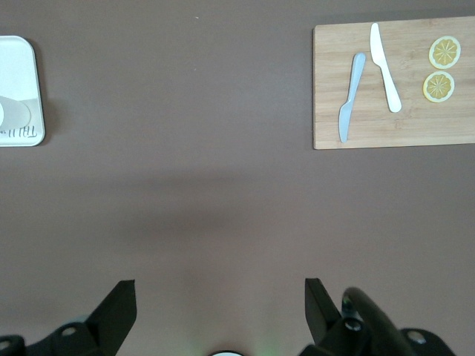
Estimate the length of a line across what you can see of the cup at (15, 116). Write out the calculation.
True size ≈ 5.7 cm
Endpoints: (15, 100), (15, 128)
Size in the image = 128 - 100 = 28 px
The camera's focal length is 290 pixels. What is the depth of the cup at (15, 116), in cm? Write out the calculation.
Depth = focal length · true size / size in the image = 290 · 5.7 / 28 = 59.0 cm
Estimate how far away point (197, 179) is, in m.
0.62
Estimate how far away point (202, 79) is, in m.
0.58
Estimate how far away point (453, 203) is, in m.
0.61
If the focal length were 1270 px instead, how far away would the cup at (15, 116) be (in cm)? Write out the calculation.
Depth = focal length · true size / size in the image = 1270 · 5.7 / 28 = 258.5 cm
